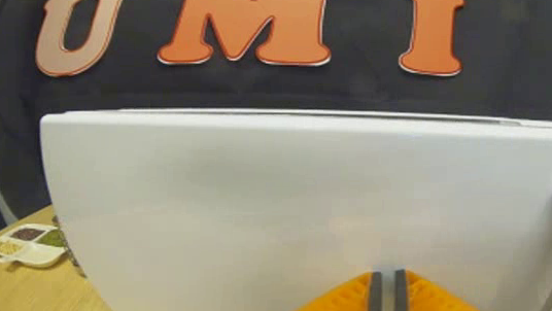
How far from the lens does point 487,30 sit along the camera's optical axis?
613 millimetres

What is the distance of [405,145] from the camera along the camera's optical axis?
0.401 feet

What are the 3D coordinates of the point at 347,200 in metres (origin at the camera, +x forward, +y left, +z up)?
(0.134, -0.029, -0.021)

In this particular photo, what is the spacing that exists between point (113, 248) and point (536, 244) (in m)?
0.237

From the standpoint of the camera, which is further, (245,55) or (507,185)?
(245,55)

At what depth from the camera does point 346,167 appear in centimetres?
13.1

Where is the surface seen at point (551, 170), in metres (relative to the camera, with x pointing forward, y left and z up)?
(0.108, -0.120, -0.009)

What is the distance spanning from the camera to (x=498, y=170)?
0.115 meters

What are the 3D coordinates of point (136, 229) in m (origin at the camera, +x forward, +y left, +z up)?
(0.171, 0.081, -0.045)

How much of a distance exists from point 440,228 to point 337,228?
46 millimetres

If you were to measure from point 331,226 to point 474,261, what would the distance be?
7.1 centimetres

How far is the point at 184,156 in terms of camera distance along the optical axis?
0.487 ft

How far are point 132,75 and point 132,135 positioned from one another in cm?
67.7

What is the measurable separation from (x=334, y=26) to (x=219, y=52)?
0.267 meters

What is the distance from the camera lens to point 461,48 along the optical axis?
2.078 ft

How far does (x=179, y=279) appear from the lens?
17.3 cm

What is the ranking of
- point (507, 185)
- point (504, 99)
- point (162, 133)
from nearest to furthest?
point (507, 185) < point (162, 133) < point (504, 99)

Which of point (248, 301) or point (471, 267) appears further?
point (248, 301)

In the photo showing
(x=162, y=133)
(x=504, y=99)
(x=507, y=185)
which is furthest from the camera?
(x=504, y=99)

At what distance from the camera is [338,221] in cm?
13.8

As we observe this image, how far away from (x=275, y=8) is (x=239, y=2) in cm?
8.7

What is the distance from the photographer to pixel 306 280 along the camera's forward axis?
0.494ft

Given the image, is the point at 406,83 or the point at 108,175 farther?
the point at 406,83
